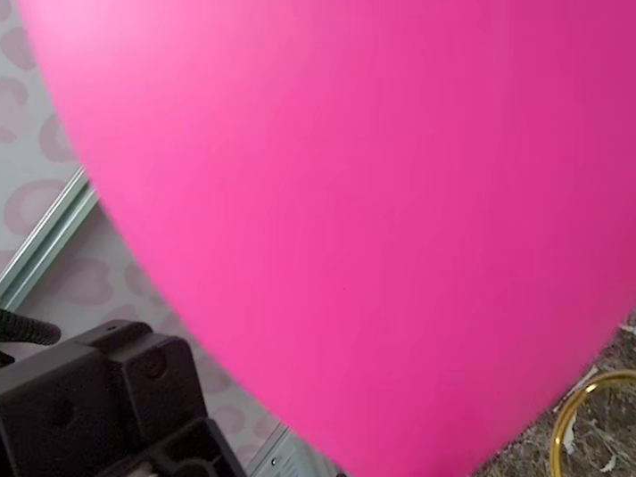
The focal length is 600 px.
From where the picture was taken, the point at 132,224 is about 2.8 inches away.
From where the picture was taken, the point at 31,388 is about 6.3 inches away.
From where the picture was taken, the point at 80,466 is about 6.6 inches away.
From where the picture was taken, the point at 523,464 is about 21.4 inches away.
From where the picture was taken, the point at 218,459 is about 6.6 inches away.
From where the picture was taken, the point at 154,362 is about 6.8 inches away.
